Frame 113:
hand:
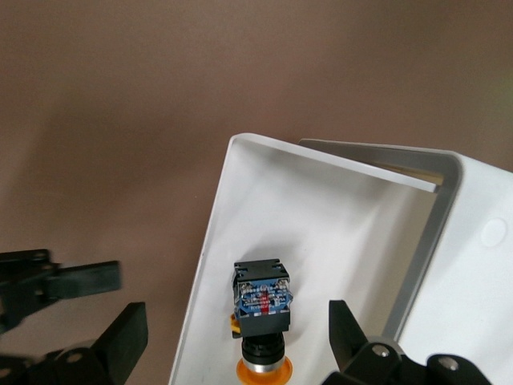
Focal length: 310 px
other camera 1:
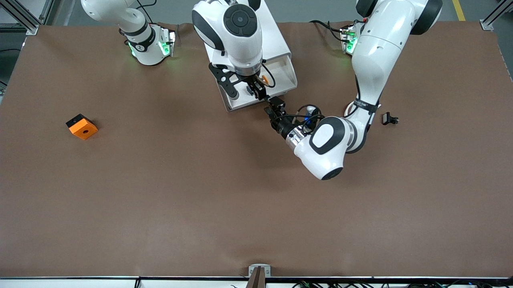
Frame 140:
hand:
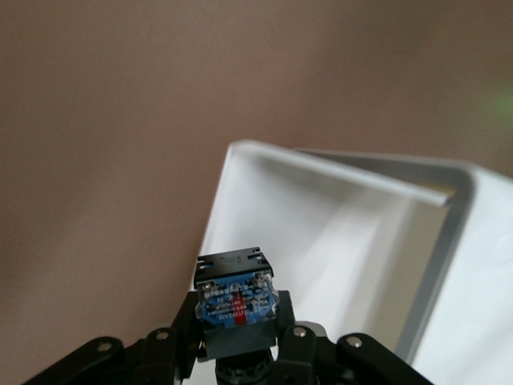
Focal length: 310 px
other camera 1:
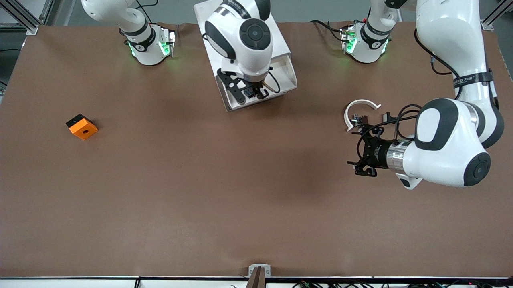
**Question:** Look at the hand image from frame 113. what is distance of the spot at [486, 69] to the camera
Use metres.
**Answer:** 0.440 m

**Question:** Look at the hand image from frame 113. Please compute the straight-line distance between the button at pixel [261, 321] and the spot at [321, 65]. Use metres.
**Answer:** 0.330 m

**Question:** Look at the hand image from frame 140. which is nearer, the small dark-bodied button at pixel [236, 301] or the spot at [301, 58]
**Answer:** the small dark-bodied button at pixel [236, 301]

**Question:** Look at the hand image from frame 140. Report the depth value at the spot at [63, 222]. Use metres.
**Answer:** 0.369 m

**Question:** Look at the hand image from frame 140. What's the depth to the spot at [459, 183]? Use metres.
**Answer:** 0.150 m

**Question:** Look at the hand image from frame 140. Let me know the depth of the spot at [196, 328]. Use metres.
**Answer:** 0.139 m

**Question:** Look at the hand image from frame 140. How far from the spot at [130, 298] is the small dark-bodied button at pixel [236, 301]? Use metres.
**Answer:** 0.331 m

